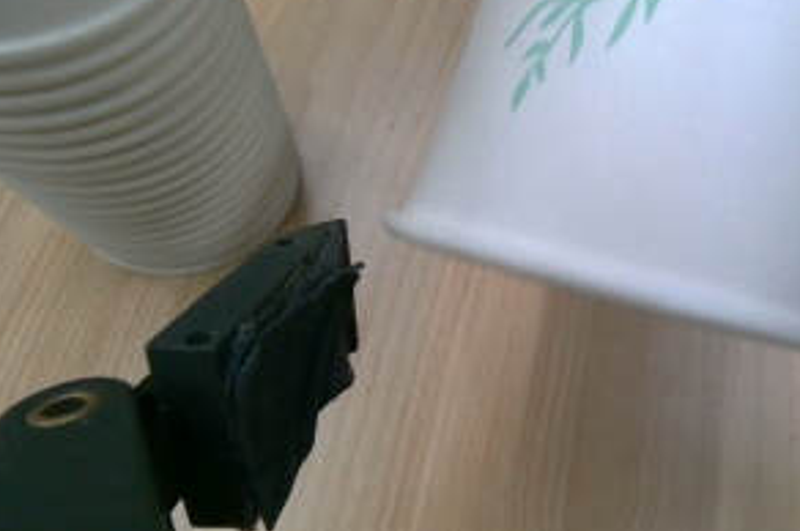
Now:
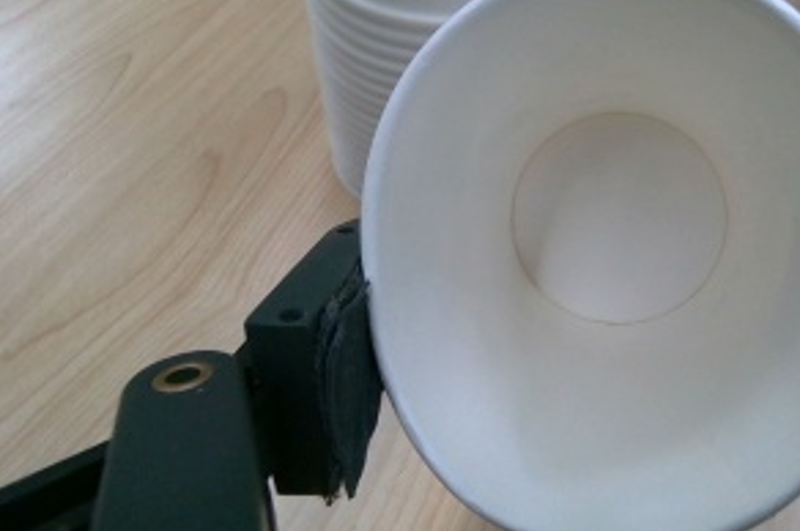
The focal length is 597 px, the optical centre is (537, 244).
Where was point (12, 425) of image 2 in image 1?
out of view
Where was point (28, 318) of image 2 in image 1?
out of view
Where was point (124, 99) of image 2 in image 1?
out of view
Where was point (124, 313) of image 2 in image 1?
out of view
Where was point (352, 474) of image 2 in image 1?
on the gripper
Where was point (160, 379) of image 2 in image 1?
on the gripper
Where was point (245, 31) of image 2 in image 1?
out of view
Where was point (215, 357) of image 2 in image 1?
on the gripper
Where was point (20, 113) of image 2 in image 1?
out of view
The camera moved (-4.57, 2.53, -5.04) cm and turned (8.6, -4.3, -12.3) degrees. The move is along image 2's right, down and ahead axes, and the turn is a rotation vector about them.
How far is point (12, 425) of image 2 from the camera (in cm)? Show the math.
Match in image 1: out of view, so can't triangulate
Depth ≈ 18.2 cm
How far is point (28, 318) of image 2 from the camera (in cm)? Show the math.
Match in image 1: out of view, so can't triangulate
Depth ≈ 19.8 cm
